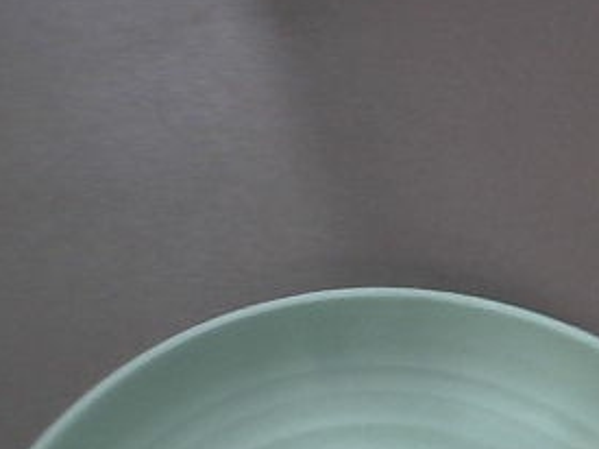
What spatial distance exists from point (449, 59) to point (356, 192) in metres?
0.05

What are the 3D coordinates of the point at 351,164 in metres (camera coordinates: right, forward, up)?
(0.015, 0.291, 0.017)

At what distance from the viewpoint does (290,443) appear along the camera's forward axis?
259mm

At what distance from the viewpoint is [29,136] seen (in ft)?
0.94

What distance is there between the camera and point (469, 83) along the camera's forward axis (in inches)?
11.86

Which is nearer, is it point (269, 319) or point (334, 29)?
point (269, 319)

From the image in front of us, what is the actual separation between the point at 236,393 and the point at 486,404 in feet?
0.21

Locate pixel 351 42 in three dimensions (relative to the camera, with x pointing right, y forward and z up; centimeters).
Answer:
(1.5, 30.3, 5.4)

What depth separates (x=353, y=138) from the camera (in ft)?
0.96

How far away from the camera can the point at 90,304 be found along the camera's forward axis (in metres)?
0.27

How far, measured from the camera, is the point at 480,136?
0.30 meters

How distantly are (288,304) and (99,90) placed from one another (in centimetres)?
9.0

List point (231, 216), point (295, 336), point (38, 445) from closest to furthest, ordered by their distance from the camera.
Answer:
point (38, 445)
point (295, 336)
point (231, 216)

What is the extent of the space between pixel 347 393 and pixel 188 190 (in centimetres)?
7.4

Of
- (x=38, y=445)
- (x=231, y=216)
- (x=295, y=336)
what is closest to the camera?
(x=38, y=445)

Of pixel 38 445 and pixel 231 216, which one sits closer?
pixel 38 445

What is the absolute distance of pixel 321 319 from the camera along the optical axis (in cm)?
25.8

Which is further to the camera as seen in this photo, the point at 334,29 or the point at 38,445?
the point at 334,29

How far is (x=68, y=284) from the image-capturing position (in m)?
0.28

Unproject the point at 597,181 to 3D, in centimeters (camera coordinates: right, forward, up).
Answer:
(8.5, 29.4, 1.2)

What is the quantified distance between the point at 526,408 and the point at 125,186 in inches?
4.92

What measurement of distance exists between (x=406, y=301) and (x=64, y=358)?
0.09 m

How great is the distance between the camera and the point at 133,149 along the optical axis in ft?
0.95
